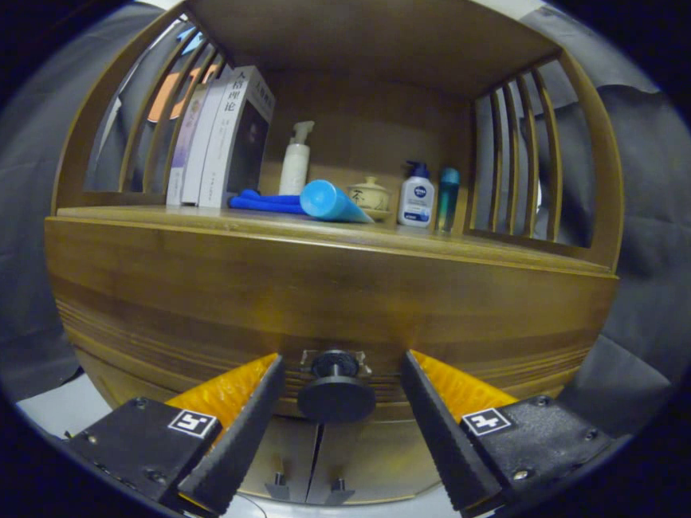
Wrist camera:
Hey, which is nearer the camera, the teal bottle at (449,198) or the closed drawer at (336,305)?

The closed drawer

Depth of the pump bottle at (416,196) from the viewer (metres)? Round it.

Approx. 0.44 m

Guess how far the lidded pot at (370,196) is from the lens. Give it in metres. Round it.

Approx. 0.40 m

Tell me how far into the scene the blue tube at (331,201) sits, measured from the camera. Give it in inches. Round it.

Approx. 8 in

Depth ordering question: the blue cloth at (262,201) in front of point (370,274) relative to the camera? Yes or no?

No

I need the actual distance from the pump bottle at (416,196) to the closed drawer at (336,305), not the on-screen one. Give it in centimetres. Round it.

Approx. 37 cm

